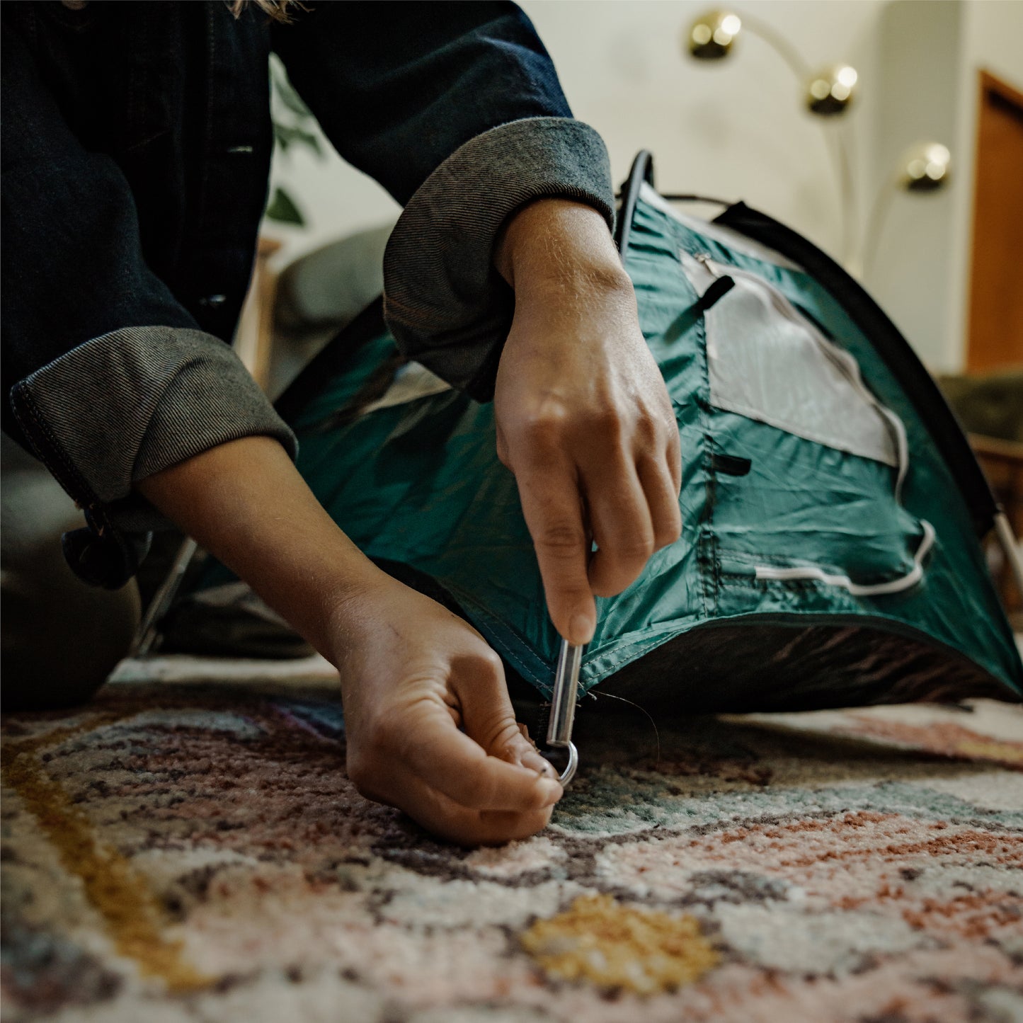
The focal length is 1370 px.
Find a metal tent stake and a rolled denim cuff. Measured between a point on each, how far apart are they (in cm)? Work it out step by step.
Metal tent stake: at (565, 706), depth ≈ 58.2 cm
Rolled denim cuff: at (138, 410), depth ≈ 60.2 cm
Difference across the image ≈ 22.7 cm
Depth difference = 60.2 − 58.2 = 2.0 cm
Total distance = √(difference across the image² + depth difference²) = √(22.7² + 2.0²) = 22.8 cm
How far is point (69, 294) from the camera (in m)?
0.634
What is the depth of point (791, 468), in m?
0.753
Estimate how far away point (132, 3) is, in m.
0.721
